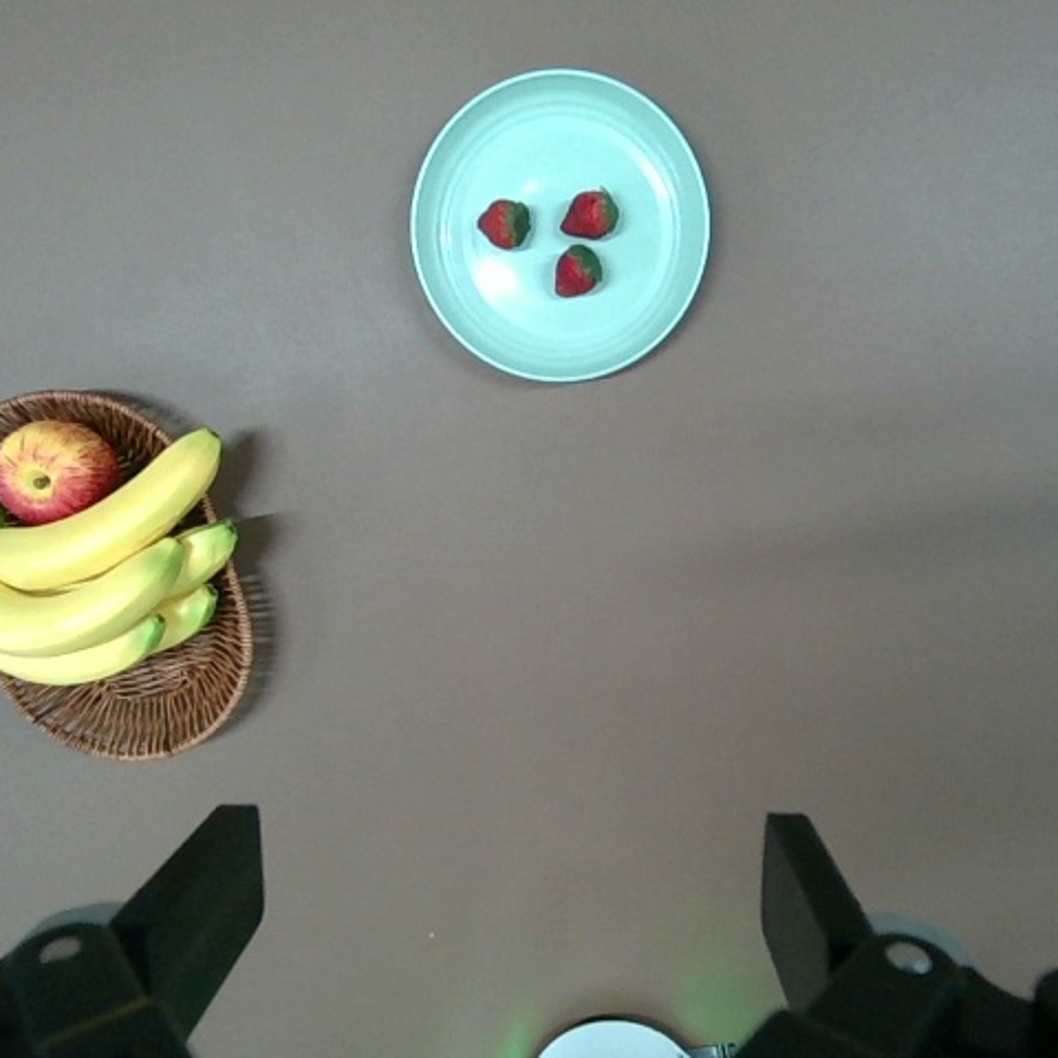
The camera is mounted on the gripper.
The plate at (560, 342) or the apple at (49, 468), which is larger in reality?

plate

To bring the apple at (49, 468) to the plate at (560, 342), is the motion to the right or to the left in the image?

right

